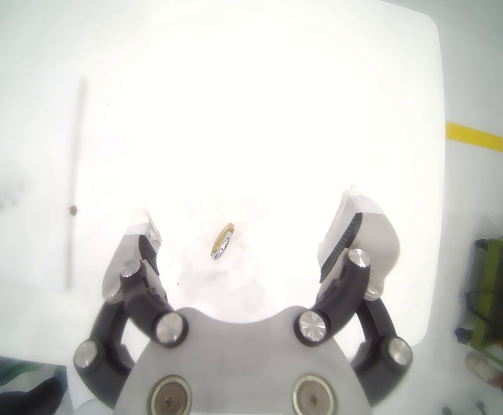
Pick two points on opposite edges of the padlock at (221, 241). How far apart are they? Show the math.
Physical size ≈ 5.5 cm
Opposite edges: (212, 258), (232, 224)
Apparent size = sqrt((232 - 212)^2 + (258 - 224)^2) = 39 px
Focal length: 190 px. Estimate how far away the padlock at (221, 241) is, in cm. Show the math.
Distance from the camera = focal length * physical size / apparent size = 190 * 5.5 / 39 = 26.8 cm
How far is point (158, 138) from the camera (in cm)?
26.1
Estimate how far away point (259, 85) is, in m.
0.271
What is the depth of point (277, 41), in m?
0.270
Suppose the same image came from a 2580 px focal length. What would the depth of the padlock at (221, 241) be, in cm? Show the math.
Distance from the camera = focal length * physical size / apparent size = 2580 * 5.5 / 39 = 363.8 cm
